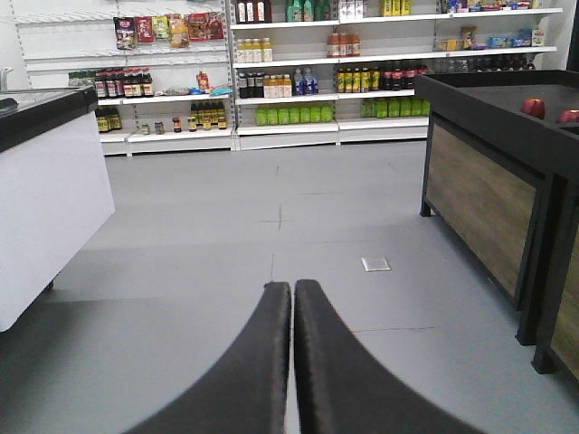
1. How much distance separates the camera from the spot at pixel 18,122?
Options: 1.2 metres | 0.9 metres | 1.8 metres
1.2 metres
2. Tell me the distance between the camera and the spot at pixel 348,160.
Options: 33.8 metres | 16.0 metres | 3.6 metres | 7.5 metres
3.6 metres
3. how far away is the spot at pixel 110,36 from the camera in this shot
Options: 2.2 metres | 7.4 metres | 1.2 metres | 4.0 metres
4.0 metres
